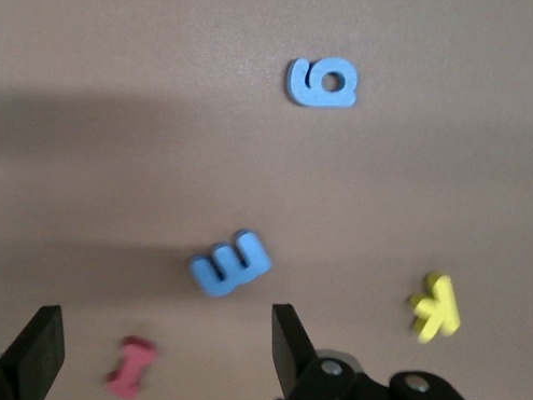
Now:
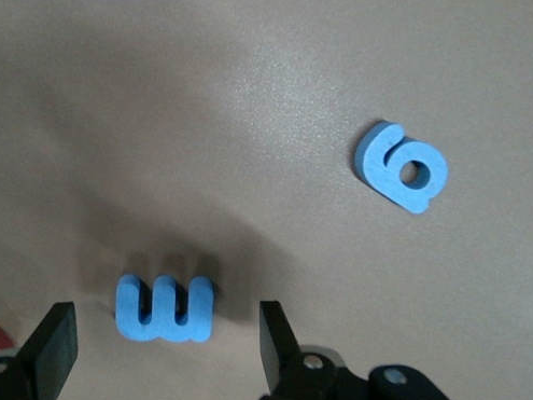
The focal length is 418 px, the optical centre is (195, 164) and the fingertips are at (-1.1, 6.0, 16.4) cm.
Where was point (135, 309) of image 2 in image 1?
[211, 276]
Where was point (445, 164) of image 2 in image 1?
[349, 63]
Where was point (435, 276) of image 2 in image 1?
[388, 147]
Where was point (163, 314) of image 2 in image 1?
[232, 268]
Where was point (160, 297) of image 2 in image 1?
[223, 257]
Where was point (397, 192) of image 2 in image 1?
[330, 99]
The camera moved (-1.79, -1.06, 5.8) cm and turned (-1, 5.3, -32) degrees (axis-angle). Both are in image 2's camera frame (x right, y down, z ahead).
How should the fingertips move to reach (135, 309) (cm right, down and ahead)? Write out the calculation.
In image 1: (211, 276)
Lens distortion: small
Corrected for the turn = (211, 276) rotated by (1, -5.3, 32) degrees = (114, 250)
Disparity in y = 250 - 309 = -59 px
Pixels from centre = 250 - 164 = 86 px
Depth = (focal length × move down - pixels from centre × move ahead) / disparity = (418 × (-1.06) - 86 × 5.8) / (-59) = (-443.08 - 498.8) / (-59) = -941.88 / (-59) = 16.0 cm
Right of the camera = (x - centre x) × depth / focal length = (135 - 195) × 16.0 / 418 = -2.3 cm
Down from the camera = (y - centre y) × depth / focal length = (309 - 164) × 16.0 / 418 = 5.6 cm
From the fingertips = (right, down, depth) - fingertips = (-2.3, 5.6, 16.0) - (-1.1, 6.0, 16.4) = (-1.2, -0.4, -0.4) cm
Between the fingers? yes
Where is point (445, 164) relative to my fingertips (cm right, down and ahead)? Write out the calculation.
In image 1: (349, 63)
Lens distortion: small
Corrected for the turn = (349, 63) rotated by (1, -5.3, 32) degrees = (339, 143)
Disparity in x = 339 - 445 = -106 px
Pixels from centre = 339 - 195 = 144 px
Depth = (focal length × move right - pixels from centre × move ahead) / disparity = (418 × (-1.79) - 144 × 5.8) / (-106) = (-748.22 - 835.2) / (-106) = -1583.42 / (-106) = 14.9 cm
Right of the camera = (x - centre x) × depth / focal length = (445 - 195) × 14.9 / 418 = 8.9 cm
Down from the camera = (y - centre y) × depth / focal length = (164 - 164) × 14.9 / 418 = 0.0 cm
From the fingertips = (right, down, depth) - fingertips = (8.9, 0.0, 14.9) - (-1.1, 6.0, 16.4) = (10.0, -6.0, -1.5) cm
Between the fingers? no
